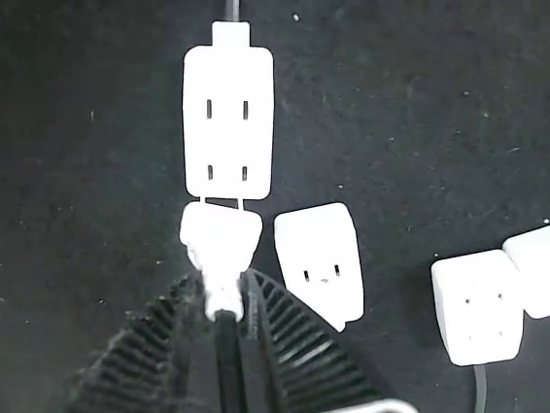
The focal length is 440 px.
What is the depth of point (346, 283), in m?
0.174
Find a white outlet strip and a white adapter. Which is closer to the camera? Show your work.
White outlet strip: at (229, 106), depth: about 14.3 cm
White adapter: at (319, 262), depth: about 16.9 cm
Compare the depths: 14.3 < 16.9
Answer: white outlet strip
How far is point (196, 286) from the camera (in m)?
0.119
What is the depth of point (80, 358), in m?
0.225
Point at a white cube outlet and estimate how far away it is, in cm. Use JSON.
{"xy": [477, 307], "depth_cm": 17.6}
